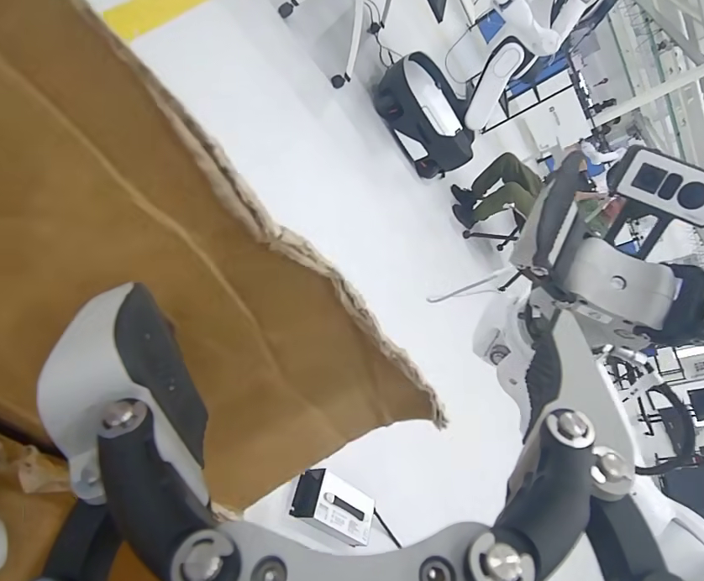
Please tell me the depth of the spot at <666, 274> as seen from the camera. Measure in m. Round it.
about 0.21 meters

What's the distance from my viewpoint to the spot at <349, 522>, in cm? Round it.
about 113 centimeters

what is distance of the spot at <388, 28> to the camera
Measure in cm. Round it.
about 286 centimeters

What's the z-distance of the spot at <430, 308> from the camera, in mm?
about 2151 millimeters

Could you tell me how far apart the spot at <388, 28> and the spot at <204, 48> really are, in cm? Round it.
about 192 centimeters

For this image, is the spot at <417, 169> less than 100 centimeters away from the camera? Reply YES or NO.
NO

